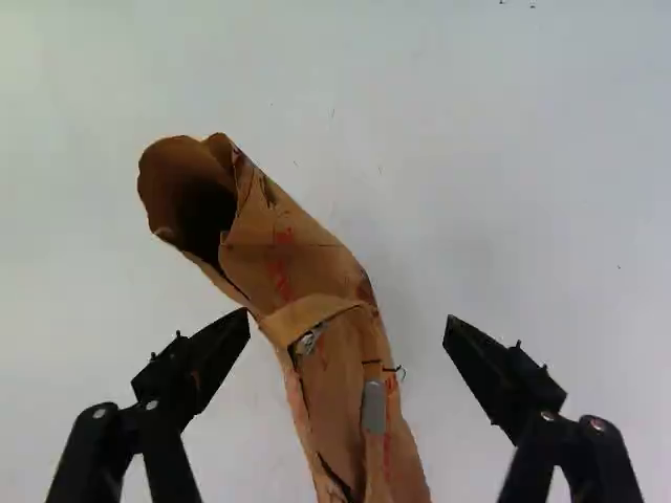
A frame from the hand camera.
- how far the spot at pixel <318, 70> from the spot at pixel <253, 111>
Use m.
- Approximately 0.16 m
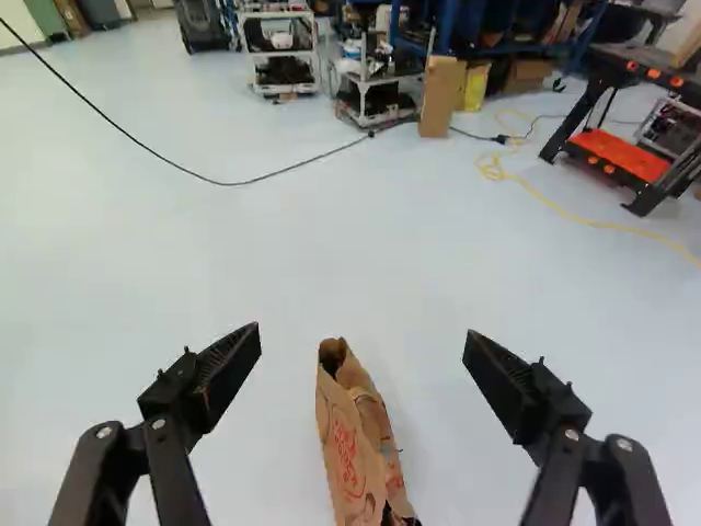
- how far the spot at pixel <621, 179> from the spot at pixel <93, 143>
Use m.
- Approximately 3.44 m
